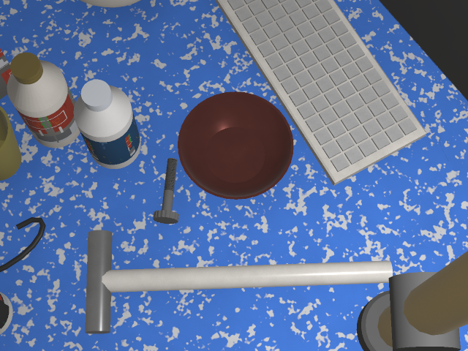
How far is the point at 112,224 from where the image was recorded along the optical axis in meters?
0.826

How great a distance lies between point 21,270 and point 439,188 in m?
0.490

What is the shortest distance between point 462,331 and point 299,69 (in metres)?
0.358

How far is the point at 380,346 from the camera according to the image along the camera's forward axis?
2.467 ft

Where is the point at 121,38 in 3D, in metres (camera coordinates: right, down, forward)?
(-0.142, -0.173, 0.906)

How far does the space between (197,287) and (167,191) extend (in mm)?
114

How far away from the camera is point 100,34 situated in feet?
2.979

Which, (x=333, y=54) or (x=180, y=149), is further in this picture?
(x=333, y=54)

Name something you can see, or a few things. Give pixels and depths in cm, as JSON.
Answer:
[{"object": "keyboard", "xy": [325, 81], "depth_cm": 87.3}, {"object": "bottle", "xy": [42, 100], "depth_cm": 75.2}]

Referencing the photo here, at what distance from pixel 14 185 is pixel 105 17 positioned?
245 mm

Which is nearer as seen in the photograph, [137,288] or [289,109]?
[137,288]

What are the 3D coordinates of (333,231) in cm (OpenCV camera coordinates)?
(11.4, 6.4, 82.8)

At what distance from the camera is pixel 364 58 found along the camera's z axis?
2.901ft

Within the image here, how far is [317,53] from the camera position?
886 millimetres

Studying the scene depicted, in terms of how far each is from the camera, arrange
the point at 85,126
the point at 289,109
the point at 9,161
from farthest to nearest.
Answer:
the point at 289,109 → the point at 9,161 → the point at 85,126

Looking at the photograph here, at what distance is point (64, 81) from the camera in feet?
2.528

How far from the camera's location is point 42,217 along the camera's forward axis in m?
0.827

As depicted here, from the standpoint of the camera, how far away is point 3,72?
2.745 feet
